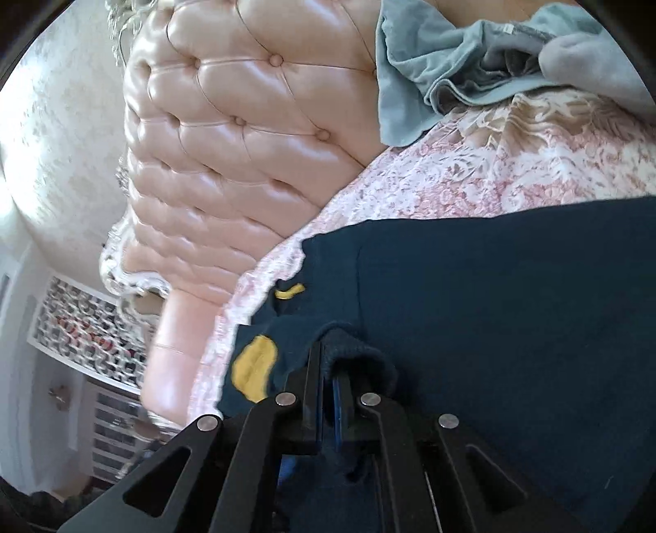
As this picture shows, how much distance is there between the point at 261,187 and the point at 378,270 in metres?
0.371

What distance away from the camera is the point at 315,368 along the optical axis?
94mm

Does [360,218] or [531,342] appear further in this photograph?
[360,218]

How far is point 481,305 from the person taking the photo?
98 millimetres

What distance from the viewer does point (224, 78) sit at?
27.0cm

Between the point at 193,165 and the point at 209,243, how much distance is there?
25.2 centimetres

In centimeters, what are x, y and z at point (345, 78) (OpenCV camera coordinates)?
(2.7, -27.4, 25.8)

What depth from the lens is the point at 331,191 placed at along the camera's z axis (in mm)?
432

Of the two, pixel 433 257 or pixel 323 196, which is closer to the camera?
pixel 433 257

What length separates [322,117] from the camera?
0.319 meters

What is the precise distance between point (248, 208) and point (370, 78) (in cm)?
34.9

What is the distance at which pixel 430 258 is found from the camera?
0.429 feet

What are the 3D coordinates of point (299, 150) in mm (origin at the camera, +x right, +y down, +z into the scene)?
(-43, -214, 372)

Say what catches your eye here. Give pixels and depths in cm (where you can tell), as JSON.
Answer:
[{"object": "bed", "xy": [472, 172], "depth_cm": 14.2}, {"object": "tufted pink headboard", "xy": [230, 135], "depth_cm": 35.8}, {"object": "pale blue garment", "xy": [431, 70]}]

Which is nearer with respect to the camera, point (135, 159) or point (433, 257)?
point (433, 257)

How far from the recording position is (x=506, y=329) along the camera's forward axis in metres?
0.085

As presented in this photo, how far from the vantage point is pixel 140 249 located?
2.505 feet

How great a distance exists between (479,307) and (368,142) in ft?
1.083
